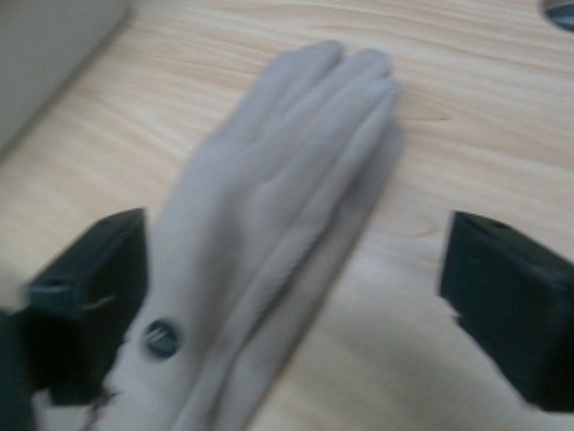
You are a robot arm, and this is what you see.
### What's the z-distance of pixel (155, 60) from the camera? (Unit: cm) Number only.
27.6

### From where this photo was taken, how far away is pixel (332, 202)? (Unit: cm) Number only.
18.6

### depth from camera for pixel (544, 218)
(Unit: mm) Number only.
177

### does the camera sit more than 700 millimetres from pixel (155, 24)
nope

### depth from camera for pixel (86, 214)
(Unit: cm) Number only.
22.0

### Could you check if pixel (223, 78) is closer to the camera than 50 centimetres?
yep

